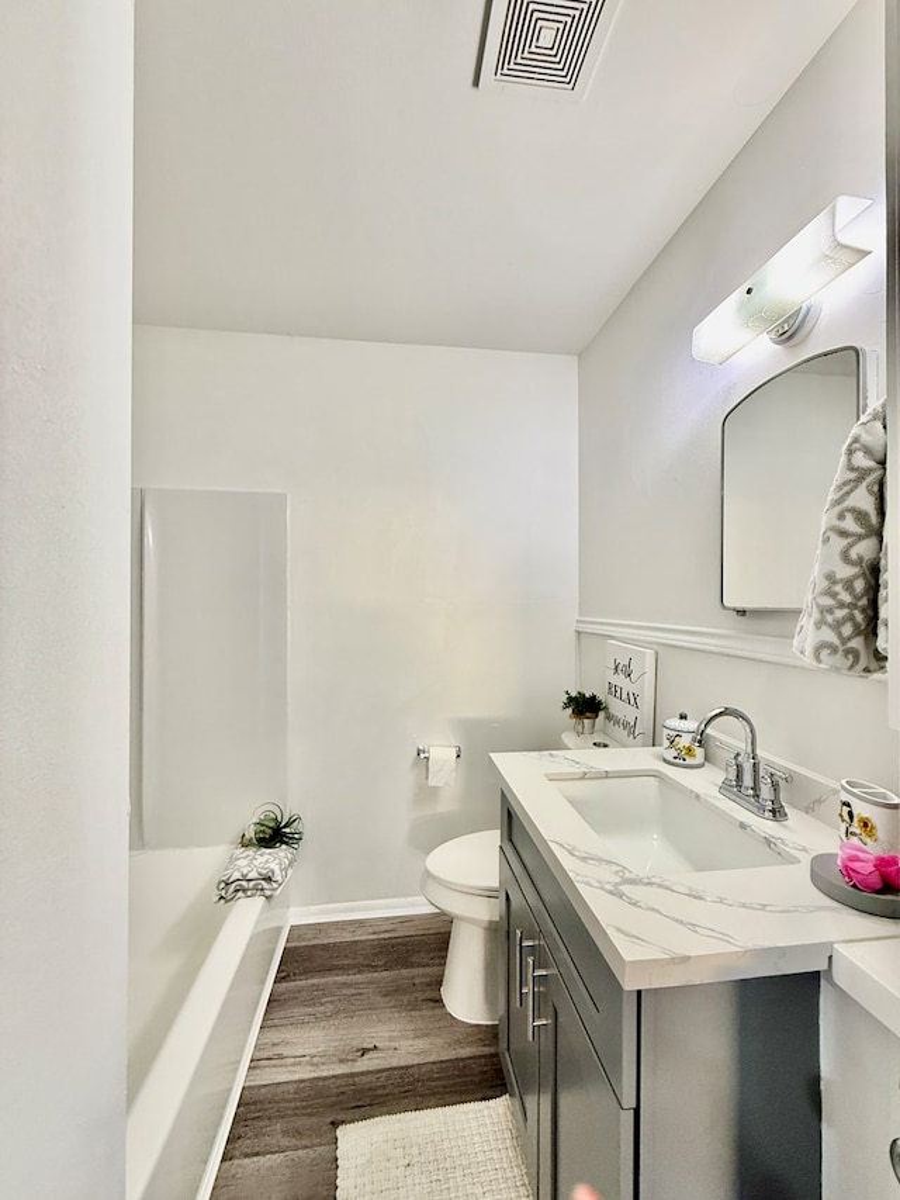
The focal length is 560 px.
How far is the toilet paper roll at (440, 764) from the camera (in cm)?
227.1
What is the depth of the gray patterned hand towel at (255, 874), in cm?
188.3
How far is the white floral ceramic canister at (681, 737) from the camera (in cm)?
145.3
